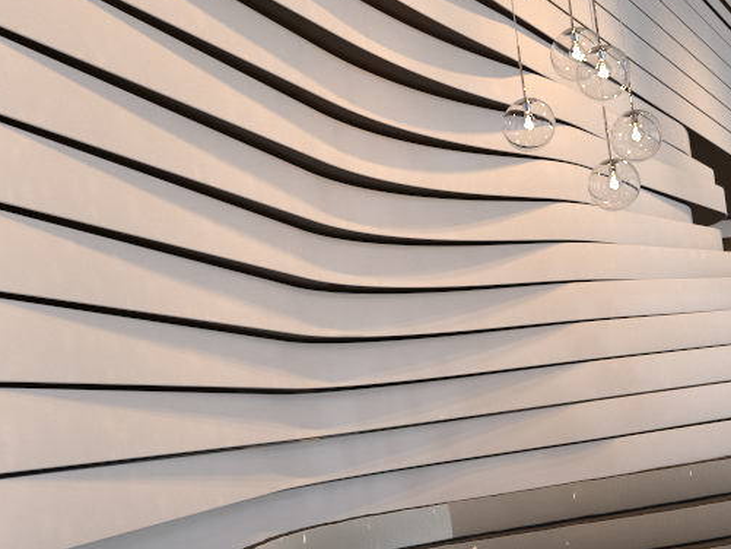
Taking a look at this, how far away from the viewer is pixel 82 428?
2924 millimetres

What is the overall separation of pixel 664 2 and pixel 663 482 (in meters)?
3.54

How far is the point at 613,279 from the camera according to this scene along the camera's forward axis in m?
6.04

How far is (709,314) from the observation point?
6.34m

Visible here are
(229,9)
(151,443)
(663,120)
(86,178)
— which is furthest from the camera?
(663,120)

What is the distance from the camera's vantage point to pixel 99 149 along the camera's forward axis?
123 inches

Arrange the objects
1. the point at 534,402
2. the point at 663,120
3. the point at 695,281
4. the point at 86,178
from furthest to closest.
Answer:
1. the point at 663,120
2. the point at 695,281
3. the point at 534,402
4. the point at 86,178

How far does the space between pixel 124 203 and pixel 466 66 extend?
2343 millimetres

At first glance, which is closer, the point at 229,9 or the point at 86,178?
the point at 86,178

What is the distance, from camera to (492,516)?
18.3 ft

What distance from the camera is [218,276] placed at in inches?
151

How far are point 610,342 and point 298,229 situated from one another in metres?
2.00

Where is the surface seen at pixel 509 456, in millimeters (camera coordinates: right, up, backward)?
(640, -801, -5642)

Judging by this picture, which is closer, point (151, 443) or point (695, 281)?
point (151, 443)

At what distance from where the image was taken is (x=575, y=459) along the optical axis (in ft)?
18.8

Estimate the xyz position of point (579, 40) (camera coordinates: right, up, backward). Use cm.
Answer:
(68, 73, -421)

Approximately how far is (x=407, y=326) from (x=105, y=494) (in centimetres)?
238

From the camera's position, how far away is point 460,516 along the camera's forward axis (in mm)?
5538

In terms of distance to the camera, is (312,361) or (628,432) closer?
(312,361)

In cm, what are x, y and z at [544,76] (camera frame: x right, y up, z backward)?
(80, 87, -588)

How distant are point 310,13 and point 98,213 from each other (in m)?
1.32

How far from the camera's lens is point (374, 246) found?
505cm

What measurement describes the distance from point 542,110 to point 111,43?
5.00 ft
